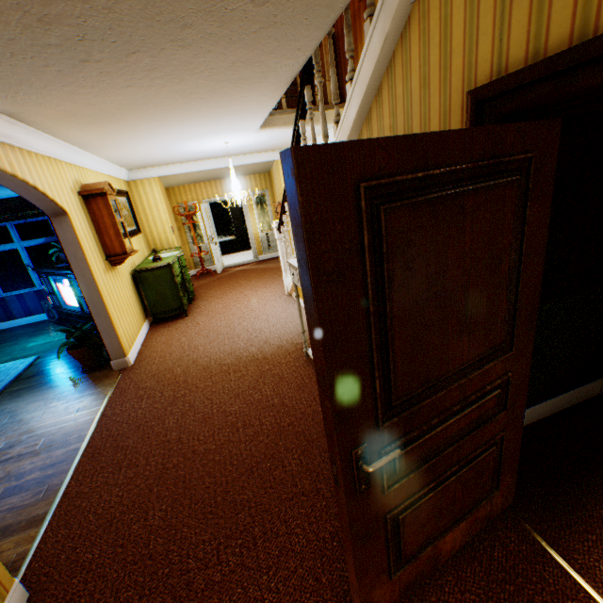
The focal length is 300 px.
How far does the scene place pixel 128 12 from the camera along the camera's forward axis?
5.51 ft

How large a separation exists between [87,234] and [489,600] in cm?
548

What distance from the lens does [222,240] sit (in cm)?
2262

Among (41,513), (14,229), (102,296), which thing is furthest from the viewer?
(14,229)

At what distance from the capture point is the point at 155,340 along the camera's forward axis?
5.47 metres

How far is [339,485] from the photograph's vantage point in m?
1.21

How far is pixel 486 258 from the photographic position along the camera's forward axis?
4.05ft

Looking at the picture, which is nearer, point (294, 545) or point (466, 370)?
point (466, 370)

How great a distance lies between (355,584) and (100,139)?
5456mm

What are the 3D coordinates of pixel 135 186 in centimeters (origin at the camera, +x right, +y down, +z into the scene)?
(-420, -292, 762)

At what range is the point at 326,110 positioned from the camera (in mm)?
5629

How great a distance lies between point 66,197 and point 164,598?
4.40 meters

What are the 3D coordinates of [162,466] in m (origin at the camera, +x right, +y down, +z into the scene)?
(-1.26, 1.50, 2.74)

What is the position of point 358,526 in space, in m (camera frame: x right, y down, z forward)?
(0.25, 0.97, 1.30)

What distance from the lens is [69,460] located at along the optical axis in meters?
3.00

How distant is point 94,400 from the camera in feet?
12.9

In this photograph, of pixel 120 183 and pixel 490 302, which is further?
pixel 120 183

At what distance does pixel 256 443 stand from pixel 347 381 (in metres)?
2.14

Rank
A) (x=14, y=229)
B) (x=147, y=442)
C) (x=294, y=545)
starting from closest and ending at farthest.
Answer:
(x=294, y=545) < (x=147, y=442) < (x=14, y=229)

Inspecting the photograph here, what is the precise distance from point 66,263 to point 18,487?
17.0 ft

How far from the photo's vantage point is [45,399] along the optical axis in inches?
163

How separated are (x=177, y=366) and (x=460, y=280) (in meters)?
4.20

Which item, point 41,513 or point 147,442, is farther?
point 147,442
